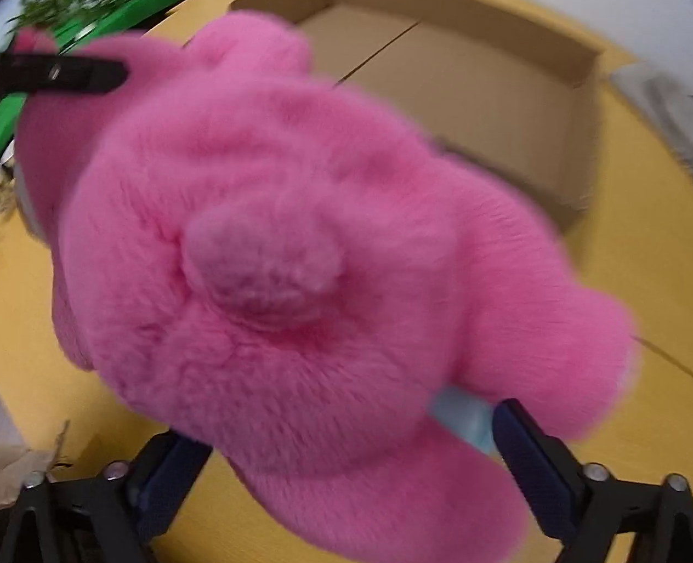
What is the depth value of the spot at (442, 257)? 7.5 cm
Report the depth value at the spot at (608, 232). 26.9 cm
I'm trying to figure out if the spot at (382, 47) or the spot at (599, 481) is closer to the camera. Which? the spot at (599, 481)
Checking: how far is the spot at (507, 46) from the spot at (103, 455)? 69.5 cm
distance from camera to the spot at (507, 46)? 36.4 cm
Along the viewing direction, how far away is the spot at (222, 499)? 20.4 cm
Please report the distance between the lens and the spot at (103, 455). 21.6 cm
